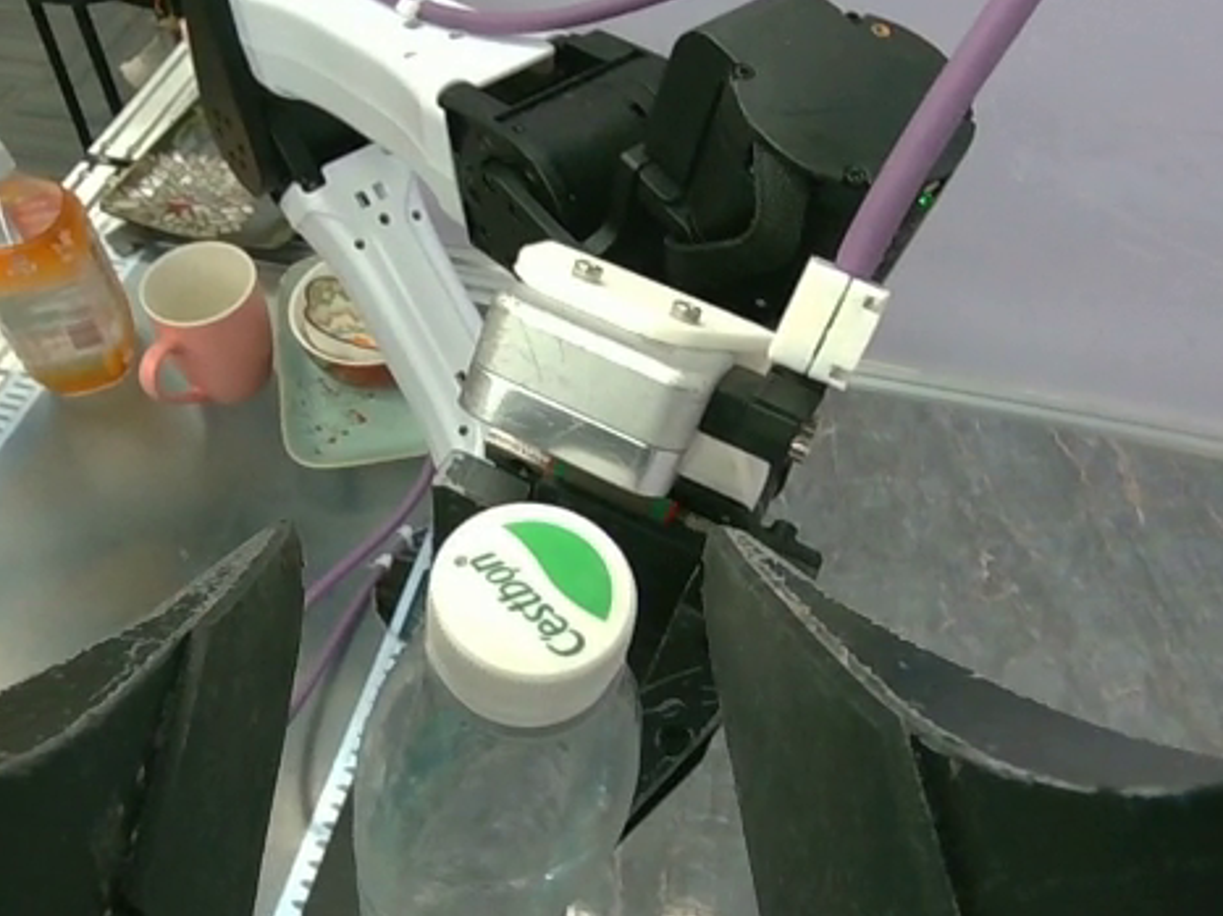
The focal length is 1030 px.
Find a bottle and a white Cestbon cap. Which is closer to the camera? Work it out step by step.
Bottle: pixel (40, 274), depth: about 69.7 cm
White Cestbon cap: pixel (531, 583), depth: about 15.4 cm
Comparison: 15.4 < 69.7
Closer to the camera: white Cestbon cap
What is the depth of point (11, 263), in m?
0.688
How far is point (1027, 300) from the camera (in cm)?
75.2
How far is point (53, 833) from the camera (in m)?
0.069
